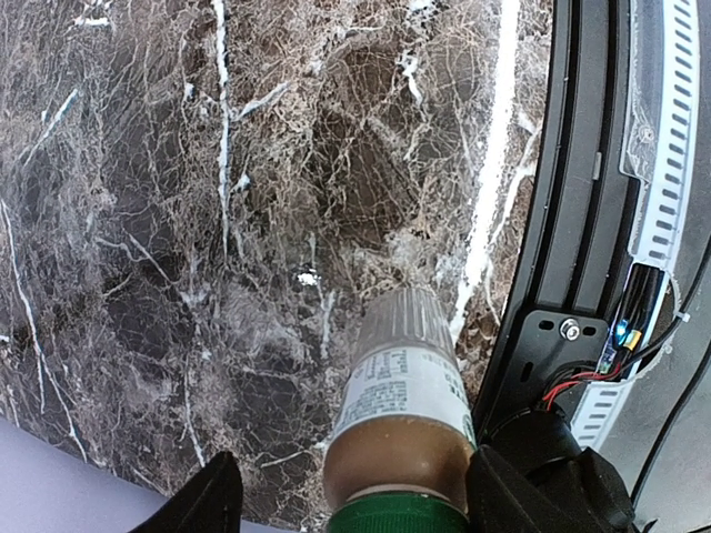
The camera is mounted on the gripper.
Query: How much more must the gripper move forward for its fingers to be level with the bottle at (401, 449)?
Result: 0.008 m
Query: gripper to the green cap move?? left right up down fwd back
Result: right 0.009 m, down 0.002 m, back 0.013 m
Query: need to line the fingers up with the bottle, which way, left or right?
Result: right
